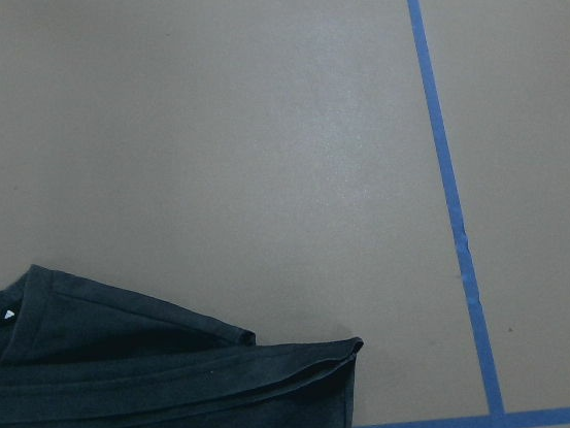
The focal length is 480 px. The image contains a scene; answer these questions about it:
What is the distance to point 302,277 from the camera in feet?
1.098

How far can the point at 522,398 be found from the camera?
1.019ft

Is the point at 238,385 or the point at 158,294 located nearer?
the point at 238,385

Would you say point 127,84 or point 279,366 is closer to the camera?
point 279,366

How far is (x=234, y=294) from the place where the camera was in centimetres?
32.9

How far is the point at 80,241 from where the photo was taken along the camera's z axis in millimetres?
337

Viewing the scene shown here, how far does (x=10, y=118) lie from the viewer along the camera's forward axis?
37.0 cm

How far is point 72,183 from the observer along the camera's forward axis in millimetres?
353

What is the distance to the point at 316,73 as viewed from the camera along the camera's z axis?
39.7cm

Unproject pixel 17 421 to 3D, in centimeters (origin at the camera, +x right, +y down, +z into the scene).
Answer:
(-16.5, 12.8, 29.0)

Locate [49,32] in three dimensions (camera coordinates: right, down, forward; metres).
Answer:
(-0.197, -0.152, 0.400)

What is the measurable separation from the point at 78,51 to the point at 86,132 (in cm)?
7.8

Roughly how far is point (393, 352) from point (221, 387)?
116 millimetres

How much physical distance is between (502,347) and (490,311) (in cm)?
2.4

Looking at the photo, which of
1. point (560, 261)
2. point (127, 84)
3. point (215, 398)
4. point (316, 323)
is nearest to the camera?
point (215, 398)

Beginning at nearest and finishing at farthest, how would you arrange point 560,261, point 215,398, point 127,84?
1. point 215,398
2. point 560,261
3. point 127,84

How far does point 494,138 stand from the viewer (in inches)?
14.99

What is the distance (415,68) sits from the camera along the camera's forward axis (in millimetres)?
402

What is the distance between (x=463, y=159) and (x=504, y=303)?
0.372ft

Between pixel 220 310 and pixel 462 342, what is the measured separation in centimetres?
16.6

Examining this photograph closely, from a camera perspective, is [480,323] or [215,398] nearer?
[215,398]

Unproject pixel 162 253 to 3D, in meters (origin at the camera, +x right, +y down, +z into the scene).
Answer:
(-0.087, 0.028, 0.337)

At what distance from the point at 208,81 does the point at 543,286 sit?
297mm
